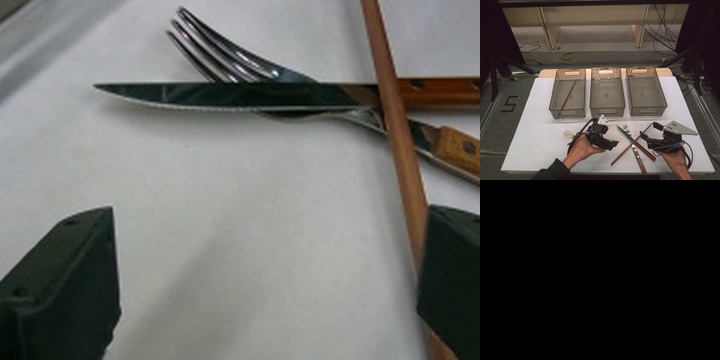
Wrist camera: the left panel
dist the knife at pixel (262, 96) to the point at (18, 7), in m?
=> That's roughly 0.10m.
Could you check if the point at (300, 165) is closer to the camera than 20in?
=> yep
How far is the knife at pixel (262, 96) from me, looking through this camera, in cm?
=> It's 17cm away.
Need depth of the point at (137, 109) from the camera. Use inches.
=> I'd say 7in.
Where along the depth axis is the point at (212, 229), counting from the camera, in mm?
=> It's roughly 153mm from the lens.
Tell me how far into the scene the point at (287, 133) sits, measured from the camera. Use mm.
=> The point at (287, 133) sits about 174mm away.
